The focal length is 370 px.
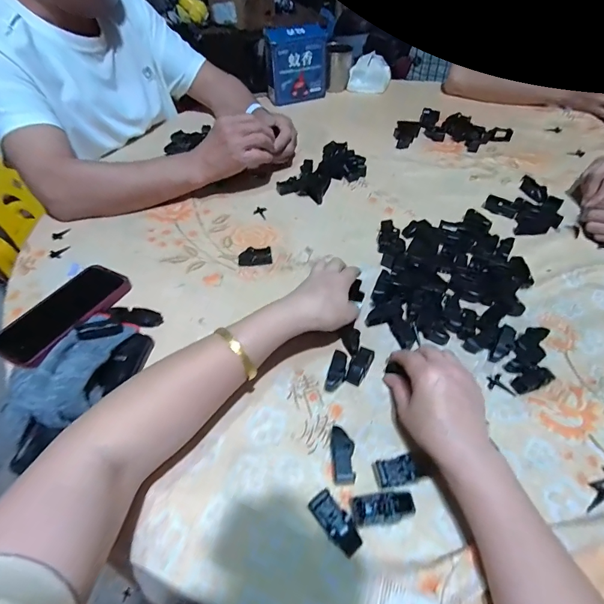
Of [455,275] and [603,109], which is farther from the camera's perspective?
[603,109]

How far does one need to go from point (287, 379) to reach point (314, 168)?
0.446 m

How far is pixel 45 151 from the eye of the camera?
0.595 m

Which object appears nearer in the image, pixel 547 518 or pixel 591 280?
pixel 547 518

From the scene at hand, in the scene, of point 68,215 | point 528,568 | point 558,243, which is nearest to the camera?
point 528,568

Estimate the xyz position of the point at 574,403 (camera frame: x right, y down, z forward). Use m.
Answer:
(0.280, 0.105, 0.380)

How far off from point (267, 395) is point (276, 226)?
0.300m

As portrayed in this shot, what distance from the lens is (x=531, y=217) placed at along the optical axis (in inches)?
22.83

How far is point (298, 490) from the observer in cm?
33.2

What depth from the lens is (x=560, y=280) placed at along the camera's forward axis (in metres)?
0.496

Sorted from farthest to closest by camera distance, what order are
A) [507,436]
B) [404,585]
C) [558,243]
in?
[558,243] → [507,436] → [404,585]

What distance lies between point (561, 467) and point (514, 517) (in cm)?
11.0

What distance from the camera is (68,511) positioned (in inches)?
9.20

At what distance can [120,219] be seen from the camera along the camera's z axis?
62.4 cm

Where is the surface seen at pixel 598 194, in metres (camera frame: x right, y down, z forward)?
(0.469, -0.170, 0.585)

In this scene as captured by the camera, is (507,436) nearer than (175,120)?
Yes

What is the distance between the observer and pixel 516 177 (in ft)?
2.245

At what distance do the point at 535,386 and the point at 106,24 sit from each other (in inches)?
37.94

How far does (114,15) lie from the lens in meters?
0.747

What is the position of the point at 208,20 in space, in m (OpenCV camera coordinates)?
(-0.492, -1.477, 1.936)

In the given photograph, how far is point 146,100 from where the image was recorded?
0.850m

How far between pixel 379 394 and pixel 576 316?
0.278m

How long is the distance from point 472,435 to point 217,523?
226 millimetres
